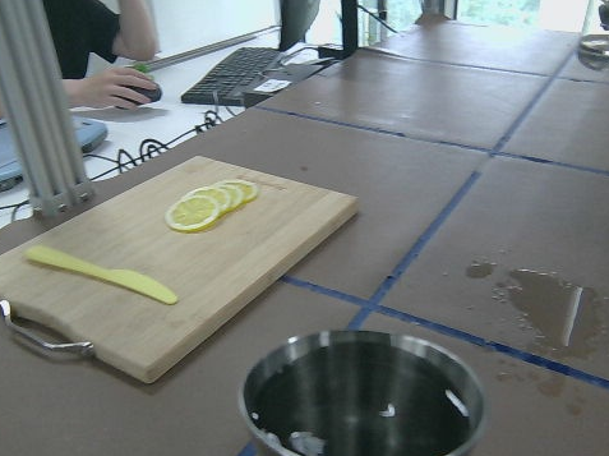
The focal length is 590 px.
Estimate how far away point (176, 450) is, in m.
0.396
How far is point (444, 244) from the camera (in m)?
0.610
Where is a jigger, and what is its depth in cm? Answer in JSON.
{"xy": [365, 418], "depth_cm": 13.3}
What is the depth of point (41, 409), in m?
0.428
